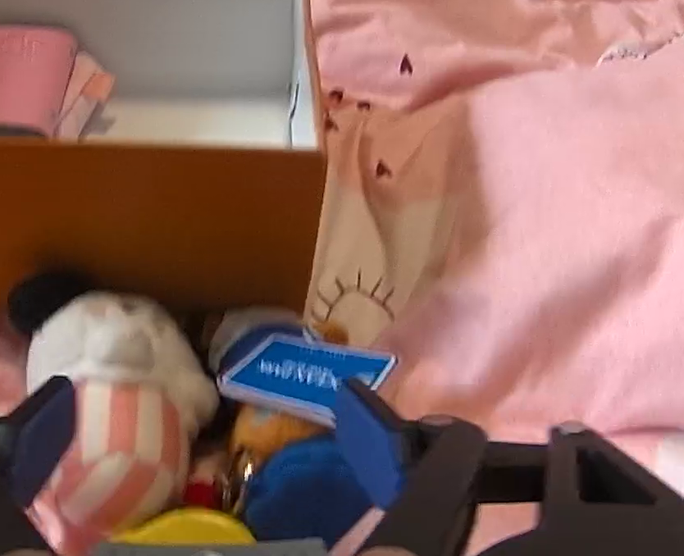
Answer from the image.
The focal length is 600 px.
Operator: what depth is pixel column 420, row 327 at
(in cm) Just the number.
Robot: 26.7
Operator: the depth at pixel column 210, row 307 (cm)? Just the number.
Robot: 28.2
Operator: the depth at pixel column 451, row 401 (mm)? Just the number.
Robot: 241
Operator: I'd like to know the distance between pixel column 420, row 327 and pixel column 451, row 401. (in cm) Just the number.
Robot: 3.9
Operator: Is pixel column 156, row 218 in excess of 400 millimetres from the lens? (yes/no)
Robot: no
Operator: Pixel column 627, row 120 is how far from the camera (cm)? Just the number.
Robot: 27.5
